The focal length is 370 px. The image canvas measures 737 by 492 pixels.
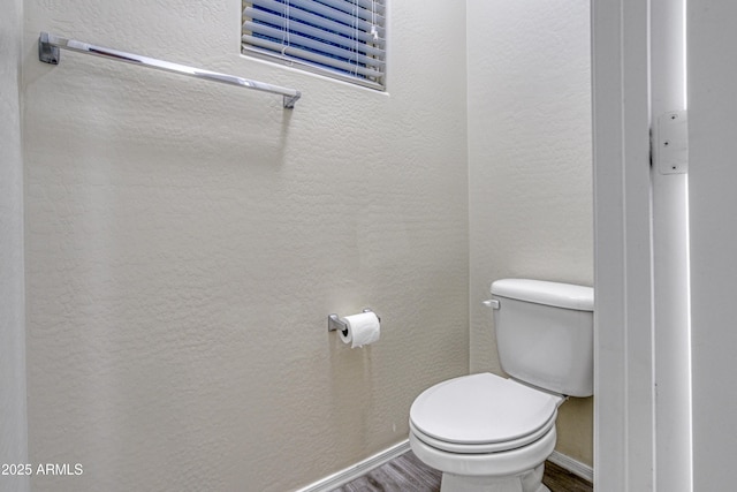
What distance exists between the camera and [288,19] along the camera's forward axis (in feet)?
4.41

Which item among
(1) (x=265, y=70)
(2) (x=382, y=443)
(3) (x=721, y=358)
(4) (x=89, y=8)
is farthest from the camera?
(2) (x=382, y=443)

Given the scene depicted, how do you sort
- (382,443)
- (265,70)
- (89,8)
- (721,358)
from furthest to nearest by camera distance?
1. (382,443)
2. (265,70)
3. (89,8)
4. (721,358)

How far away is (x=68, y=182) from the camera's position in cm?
99

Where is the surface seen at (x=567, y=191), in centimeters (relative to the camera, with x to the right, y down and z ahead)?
(79, -22, 148)

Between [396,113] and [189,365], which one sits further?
[396,113]

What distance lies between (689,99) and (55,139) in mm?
1311

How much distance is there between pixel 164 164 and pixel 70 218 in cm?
28

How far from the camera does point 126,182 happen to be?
41.7 inches

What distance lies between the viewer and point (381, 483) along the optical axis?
1464 mm

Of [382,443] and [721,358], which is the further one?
[382,443]

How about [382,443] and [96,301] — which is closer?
[96,301]

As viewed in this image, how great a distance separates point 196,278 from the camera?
3.81ft

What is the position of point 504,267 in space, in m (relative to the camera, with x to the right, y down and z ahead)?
(0.62, 0.10, 1.70)

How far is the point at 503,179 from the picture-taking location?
5.58ft

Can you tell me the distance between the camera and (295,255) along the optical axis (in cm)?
134

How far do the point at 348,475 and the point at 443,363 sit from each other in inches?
25.0

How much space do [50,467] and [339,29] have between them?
1.67 metres

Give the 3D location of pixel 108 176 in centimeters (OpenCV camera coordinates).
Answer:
(-72, -19, 104)

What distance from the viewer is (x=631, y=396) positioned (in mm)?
522

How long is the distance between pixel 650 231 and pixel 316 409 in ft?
4.06

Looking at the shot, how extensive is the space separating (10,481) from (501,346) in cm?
146

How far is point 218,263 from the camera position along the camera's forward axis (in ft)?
3.92
